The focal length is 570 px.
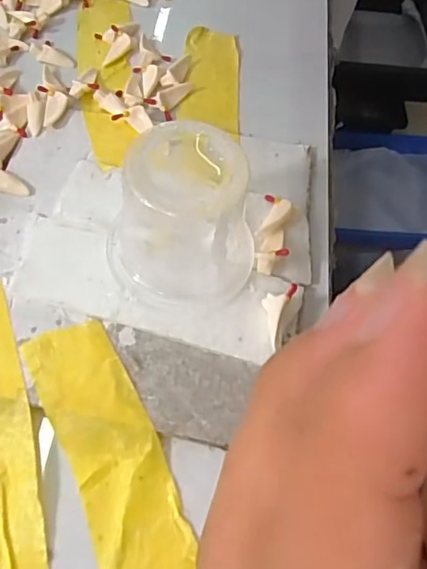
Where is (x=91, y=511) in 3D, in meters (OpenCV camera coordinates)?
(-0.026, 0.046, 0.128)

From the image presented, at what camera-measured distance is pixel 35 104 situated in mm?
171

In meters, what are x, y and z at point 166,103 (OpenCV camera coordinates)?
(-0.016, -0.060, 0.178)

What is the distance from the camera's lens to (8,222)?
15.4cm

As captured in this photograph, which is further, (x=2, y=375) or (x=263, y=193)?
(x=263, y=193)

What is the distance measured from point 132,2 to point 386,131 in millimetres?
997

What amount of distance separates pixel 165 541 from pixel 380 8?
4.313 ft

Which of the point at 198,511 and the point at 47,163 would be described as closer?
the point at 198,511

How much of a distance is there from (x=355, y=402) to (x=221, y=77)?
0.499ft

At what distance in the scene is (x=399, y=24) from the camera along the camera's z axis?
1211 mm

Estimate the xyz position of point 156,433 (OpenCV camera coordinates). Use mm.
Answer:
(-13, 32, 133)

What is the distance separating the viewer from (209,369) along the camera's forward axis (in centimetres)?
14.0

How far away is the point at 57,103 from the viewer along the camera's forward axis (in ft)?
0.563

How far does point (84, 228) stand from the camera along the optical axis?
151mm

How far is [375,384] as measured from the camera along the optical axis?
0.215 ft

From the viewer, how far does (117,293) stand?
14.3 centimetres

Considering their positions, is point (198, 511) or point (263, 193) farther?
point (263, 193)

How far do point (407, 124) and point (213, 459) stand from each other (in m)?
1.102

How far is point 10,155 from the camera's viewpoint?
0.166m

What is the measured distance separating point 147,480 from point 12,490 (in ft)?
0.095

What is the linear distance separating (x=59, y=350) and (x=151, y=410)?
0.085 ft
